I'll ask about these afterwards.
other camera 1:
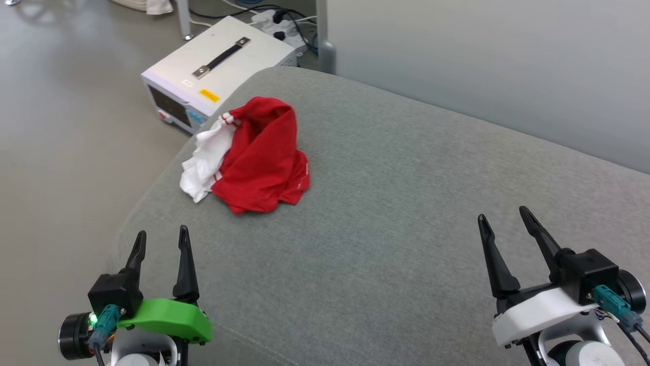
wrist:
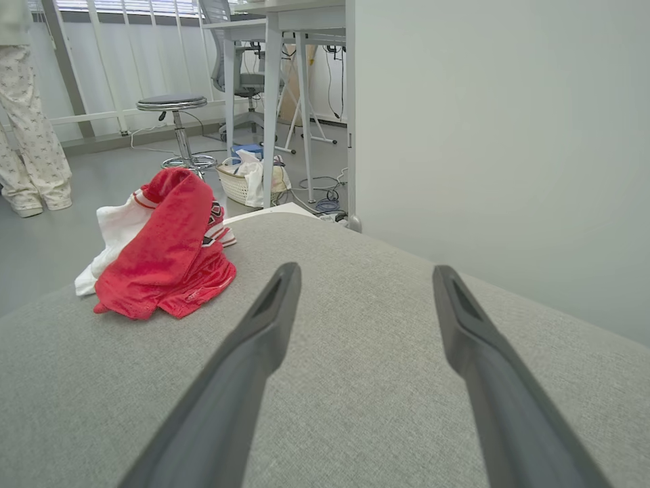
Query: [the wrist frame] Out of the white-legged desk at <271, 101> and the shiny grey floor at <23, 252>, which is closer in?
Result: the white-legged desk
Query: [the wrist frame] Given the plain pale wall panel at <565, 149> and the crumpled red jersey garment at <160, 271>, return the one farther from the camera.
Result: the plain pale wall panel
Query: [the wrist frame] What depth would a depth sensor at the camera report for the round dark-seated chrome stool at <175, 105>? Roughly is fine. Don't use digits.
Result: sixty-six inches
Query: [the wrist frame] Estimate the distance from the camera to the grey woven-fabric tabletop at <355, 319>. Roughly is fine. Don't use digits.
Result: fourteen inches
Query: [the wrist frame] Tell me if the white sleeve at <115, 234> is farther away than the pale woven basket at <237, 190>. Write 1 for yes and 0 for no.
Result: 0
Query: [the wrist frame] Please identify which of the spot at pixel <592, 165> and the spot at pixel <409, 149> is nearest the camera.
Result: the spot at pixel <592, 165>
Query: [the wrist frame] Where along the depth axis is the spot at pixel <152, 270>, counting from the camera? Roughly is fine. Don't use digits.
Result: fifteen inches
